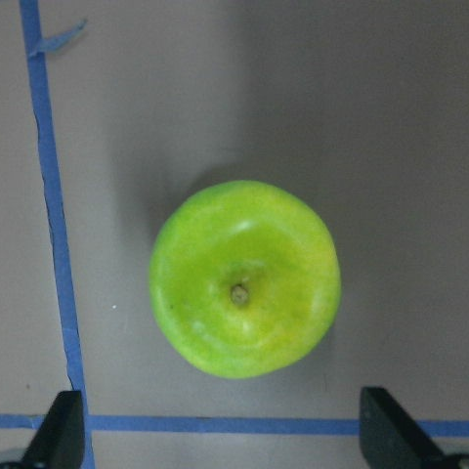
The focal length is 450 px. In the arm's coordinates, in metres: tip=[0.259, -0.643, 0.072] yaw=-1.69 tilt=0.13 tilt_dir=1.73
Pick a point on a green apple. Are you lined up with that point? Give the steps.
Green apple: at (244, 282)
Going straight down, the gripper lands at: (220, 382)
Gap right in the image ≈ 0.009 m
Gap up in the image ≈ 0.039 m
Image right, in the arm's axes = (cos(yaw), sin(yaw)) = (cos(-1.69), sin(-1.69)) = (-0.119, -0.993)
Image up, in the arm's axes = (-sin(yaw), cos(yaw)) = (0.993, -0.119)
Move = gap right · image right + gap up · image up = 0.009 · (-0.119, -0.993) + 0.039 · (0.993, -0.119) = (0.038, -0.014) m
Goal = tip + move = (0.259, -0.643) + (0.038, -0.014) = (0.297, -0.657) m
Length of the move = √(0.038² + (-0.014)²) = 0.040 m
Lined up (within 0.02 m)? 0.040 ≥ 0.02, so no
